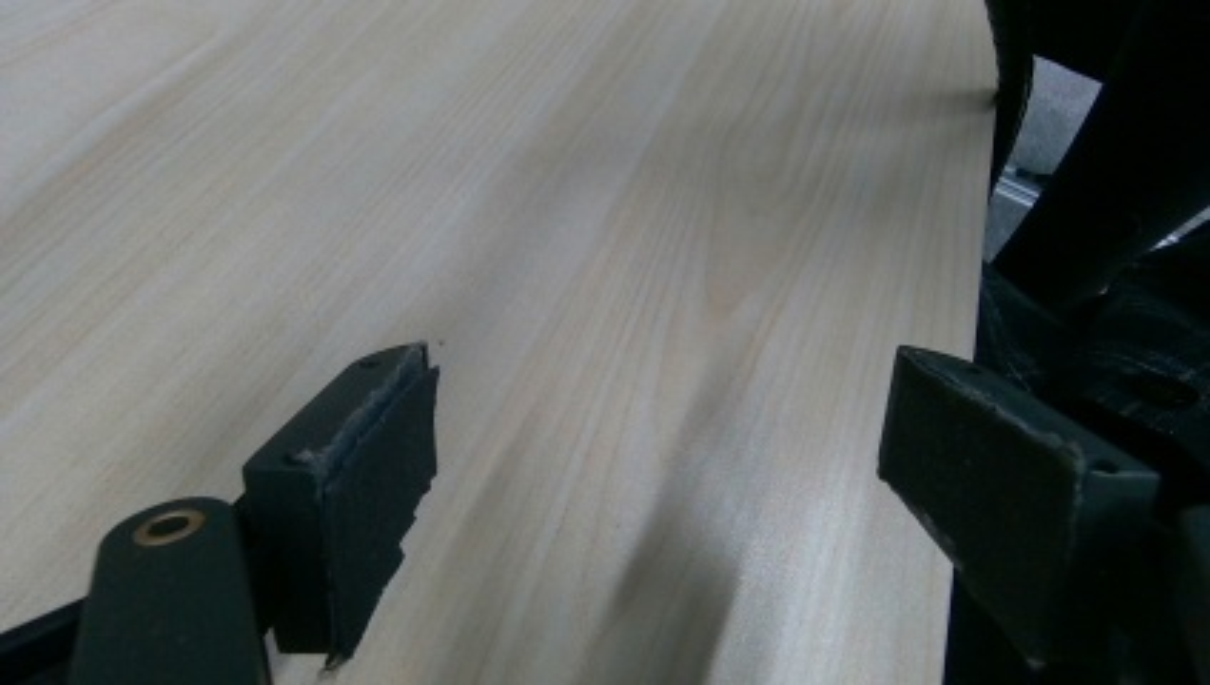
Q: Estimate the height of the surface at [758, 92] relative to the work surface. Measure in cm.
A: Measured up from the work surface, the surface at [758, 92] is at 0.0 cm.
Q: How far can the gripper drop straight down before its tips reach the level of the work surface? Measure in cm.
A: The tool tip's height over the work surface is 3.0 cm.
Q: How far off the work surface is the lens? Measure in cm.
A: The lens's height over the work surface is 13.0 cm.
